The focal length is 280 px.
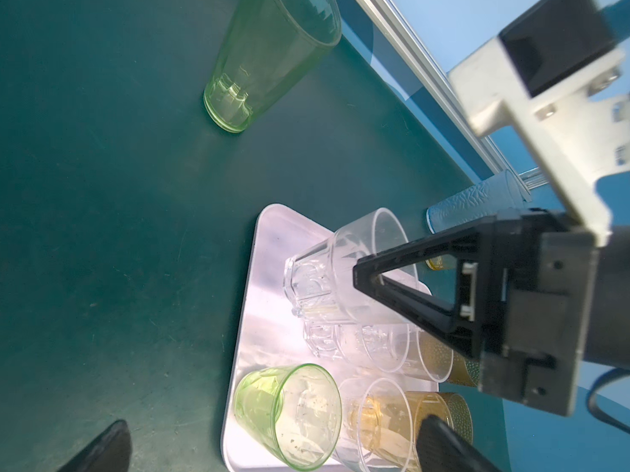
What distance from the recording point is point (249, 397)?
9.01 inches

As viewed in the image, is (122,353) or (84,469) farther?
(122,353)

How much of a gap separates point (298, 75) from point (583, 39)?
0.193 metres

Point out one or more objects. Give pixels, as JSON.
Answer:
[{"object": "tall green glass", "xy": [268, 61]}]

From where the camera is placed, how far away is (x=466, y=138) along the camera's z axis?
0.726 metres

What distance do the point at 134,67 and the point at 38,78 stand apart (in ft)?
0.261

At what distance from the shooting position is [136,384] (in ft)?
0.656

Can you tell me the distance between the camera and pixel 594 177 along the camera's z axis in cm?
13.3

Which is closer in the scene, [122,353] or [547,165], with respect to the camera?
[547,165]

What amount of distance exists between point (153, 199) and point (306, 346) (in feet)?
0.722

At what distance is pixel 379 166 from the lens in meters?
0.532

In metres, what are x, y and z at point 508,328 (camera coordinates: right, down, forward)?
(0.075, 0.035, 0.122)

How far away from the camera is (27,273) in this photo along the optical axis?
0.170 metres

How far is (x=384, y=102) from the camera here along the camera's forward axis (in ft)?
1.976

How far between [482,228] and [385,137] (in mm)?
464

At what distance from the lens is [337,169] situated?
1.464ft

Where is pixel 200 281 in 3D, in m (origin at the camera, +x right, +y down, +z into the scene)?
(-0.110, 0.041, 0.255)

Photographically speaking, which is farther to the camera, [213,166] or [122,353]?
[213,166]
